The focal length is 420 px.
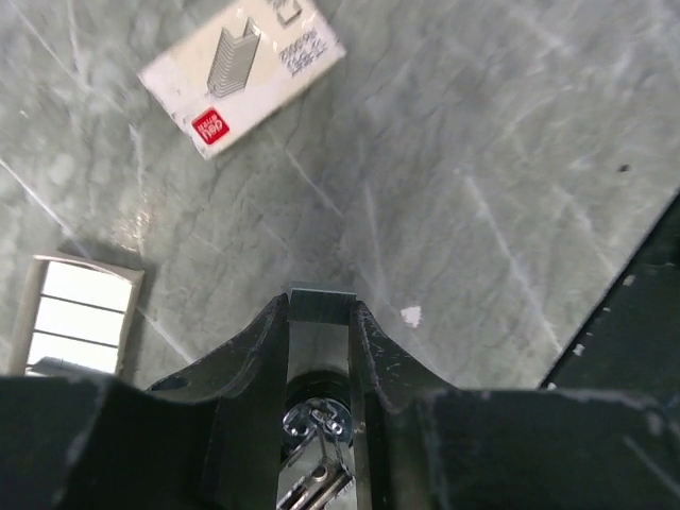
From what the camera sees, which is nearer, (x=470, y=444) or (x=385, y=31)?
(x=470, y=444)

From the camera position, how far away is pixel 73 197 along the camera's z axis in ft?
0.444

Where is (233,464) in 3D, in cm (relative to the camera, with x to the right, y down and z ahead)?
(-1.6, 3.2, 6.4)

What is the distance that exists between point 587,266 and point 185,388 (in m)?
0.173

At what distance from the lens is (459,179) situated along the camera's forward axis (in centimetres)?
15.9

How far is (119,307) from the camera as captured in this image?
13.9 cm

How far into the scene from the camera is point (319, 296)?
13.8cm

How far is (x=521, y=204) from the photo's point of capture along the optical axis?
6.54 inches

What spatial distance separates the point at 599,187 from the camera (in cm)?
17.1

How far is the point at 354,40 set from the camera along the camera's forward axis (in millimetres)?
141

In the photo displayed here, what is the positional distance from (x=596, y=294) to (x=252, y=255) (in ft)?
0.491

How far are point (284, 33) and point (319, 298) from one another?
3.22 inches

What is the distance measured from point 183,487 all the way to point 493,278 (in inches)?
5.76

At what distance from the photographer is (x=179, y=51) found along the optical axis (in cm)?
11.9

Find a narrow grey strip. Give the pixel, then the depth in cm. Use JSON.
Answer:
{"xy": [319, 304], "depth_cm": 13.9}

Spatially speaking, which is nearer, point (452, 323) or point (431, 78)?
point (431, 78)

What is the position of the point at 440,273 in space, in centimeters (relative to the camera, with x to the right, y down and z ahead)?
(4.1, 0.6, 16.6)

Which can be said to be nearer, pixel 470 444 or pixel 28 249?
pixel 470 444
